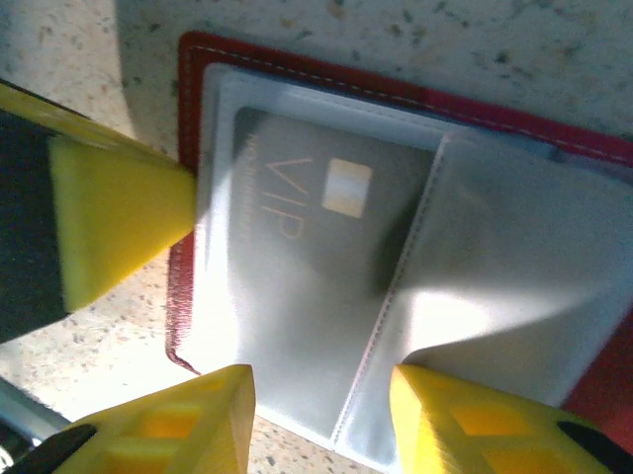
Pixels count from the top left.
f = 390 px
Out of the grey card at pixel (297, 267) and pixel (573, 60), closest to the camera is pixel (573, 60).
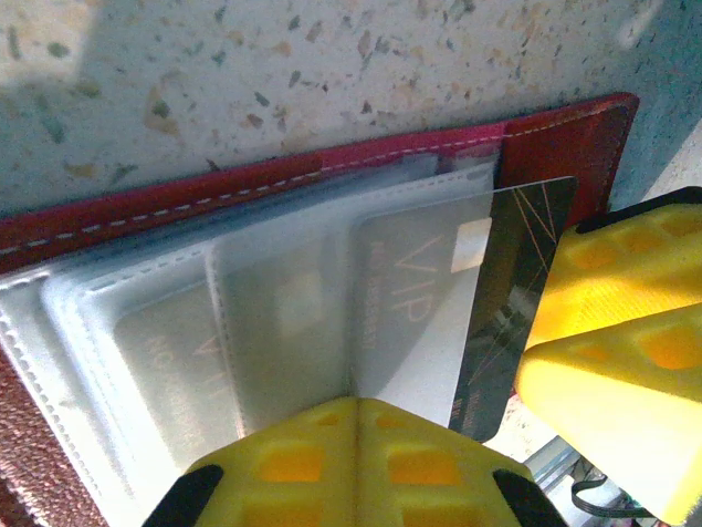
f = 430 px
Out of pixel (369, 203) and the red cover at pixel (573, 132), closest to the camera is pixel (369, 203).
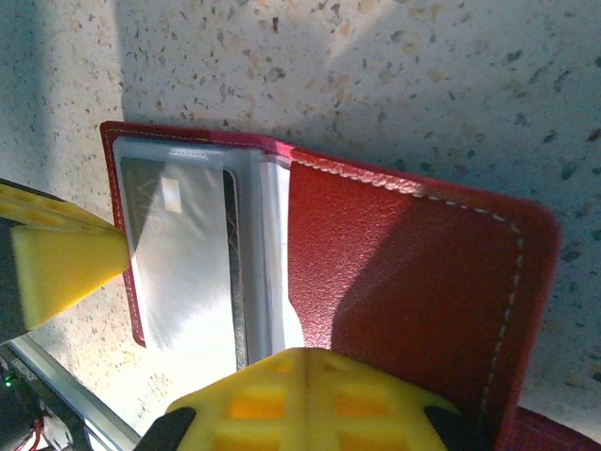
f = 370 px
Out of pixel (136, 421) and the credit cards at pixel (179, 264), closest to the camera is the credit cards at pixel (179, 264).
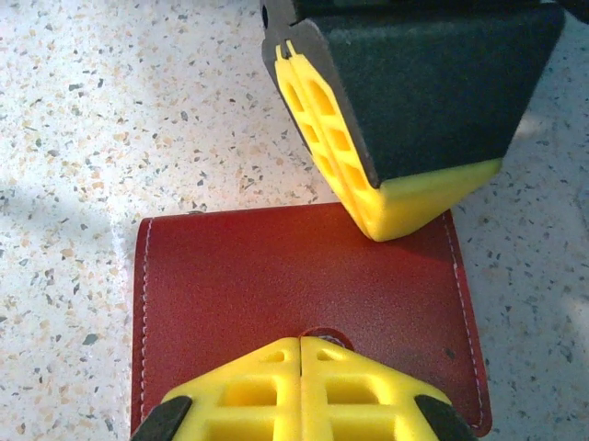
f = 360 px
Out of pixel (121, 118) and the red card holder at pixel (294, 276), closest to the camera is the red card holder at pixel (294, 276).
